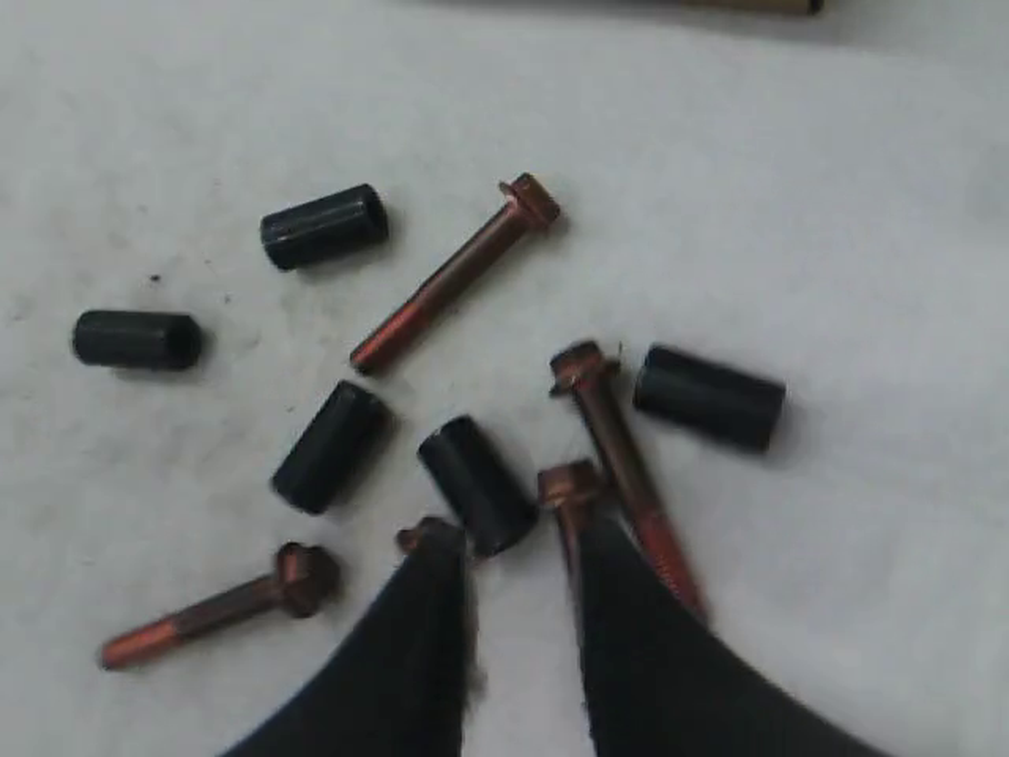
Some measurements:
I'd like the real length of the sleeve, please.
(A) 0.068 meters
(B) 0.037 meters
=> B
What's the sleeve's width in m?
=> 0.018 meters
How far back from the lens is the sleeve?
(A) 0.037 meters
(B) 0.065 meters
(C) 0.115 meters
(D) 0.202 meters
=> D
